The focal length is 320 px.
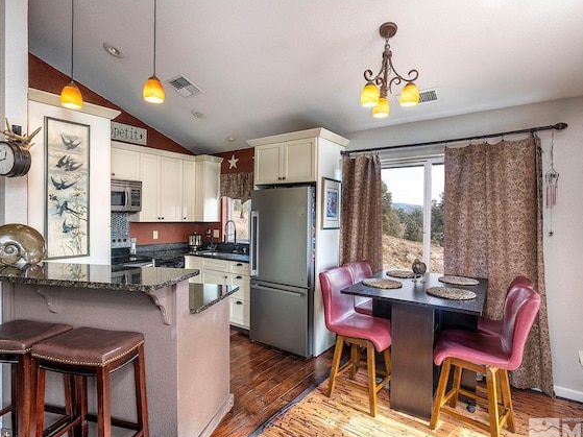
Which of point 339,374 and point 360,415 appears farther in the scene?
point 339,374

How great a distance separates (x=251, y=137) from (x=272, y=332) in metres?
2.53

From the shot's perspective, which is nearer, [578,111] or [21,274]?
[21,274]

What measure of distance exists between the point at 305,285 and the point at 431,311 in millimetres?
1289

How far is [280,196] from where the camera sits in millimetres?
3397

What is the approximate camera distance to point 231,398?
2.33 metres

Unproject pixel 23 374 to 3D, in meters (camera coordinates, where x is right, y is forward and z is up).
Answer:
(-1.28, 1.46, -0.74)

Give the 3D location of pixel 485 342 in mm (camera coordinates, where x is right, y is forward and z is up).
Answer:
(1401, 2325, -898)

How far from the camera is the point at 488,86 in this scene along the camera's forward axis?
2679mm

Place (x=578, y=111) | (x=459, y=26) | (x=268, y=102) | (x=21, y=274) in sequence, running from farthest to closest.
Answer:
(x=268, y=102), (x=578, y=111), (x=459, y=26), (x=21, y=274)

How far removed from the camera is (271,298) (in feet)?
11.4

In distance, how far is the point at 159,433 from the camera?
5.56 feet

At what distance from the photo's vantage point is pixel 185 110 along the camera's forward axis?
396 cm

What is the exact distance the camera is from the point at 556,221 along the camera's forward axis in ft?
8.88

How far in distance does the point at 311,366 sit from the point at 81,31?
3987 mm

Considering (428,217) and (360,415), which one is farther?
(428,217)

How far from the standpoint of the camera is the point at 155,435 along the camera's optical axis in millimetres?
1703

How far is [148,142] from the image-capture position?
4.51 m

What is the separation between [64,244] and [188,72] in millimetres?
2031

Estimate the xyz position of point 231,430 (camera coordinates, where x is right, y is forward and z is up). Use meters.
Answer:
(-0.41, 2.12, -1.43)

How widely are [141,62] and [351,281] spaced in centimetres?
307

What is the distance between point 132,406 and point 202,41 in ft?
9.21

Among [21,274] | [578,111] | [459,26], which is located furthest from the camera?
[578,111]
